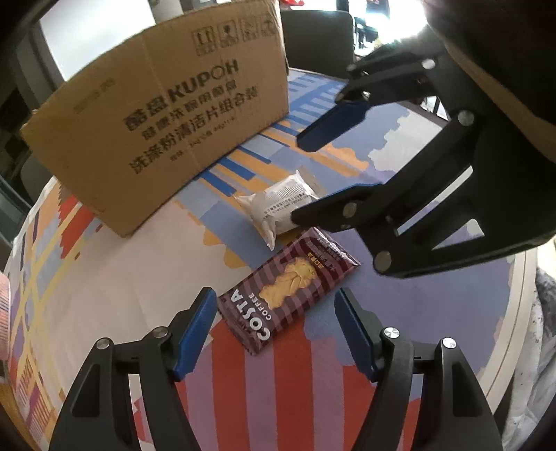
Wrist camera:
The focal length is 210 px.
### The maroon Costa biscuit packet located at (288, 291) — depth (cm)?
13.2 cm

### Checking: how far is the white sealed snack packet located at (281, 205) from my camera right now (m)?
0.141 m

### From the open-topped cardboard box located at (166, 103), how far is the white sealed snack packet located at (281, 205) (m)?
0.118 m

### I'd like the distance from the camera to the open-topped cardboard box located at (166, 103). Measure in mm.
123 mm

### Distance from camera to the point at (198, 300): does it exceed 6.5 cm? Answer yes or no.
Yes

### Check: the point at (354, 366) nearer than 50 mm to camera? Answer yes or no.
No

